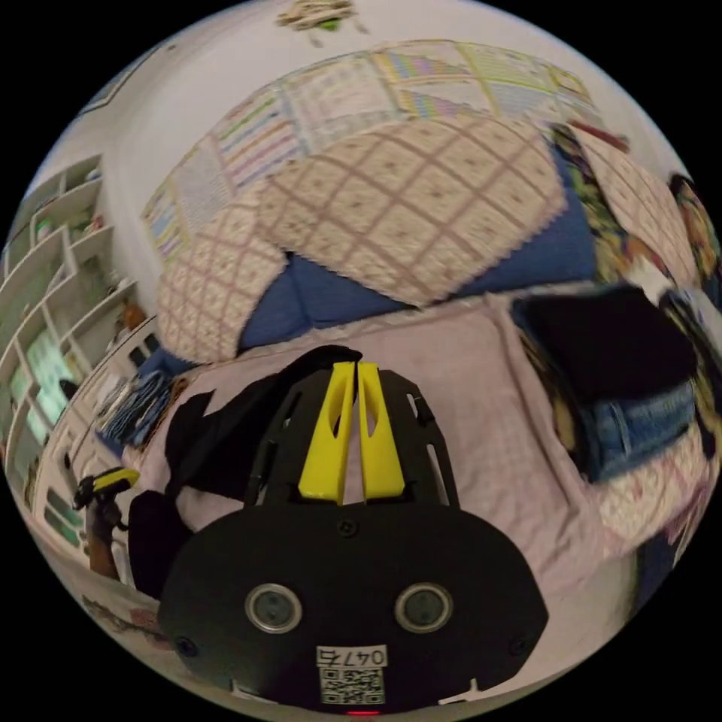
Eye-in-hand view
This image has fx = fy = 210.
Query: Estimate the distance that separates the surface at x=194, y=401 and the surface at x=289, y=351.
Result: Close to 42.8 centimeters.
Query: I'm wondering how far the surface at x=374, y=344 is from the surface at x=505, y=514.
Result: They're about 43.9 centimeters apart.
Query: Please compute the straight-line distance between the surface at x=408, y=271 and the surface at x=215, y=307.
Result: About 73.2 centimeters.
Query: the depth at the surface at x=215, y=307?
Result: Maybe 70.1 centimeters.
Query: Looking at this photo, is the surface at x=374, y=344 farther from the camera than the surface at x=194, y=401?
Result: Nope.
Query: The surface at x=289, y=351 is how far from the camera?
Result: 65.7 centimeters or so.
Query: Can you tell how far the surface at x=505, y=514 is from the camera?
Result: 17.9 centimeters, roughly.
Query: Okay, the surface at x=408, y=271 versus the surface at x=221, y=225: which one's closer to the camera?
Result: The surface at x=408, y=271 is closer.
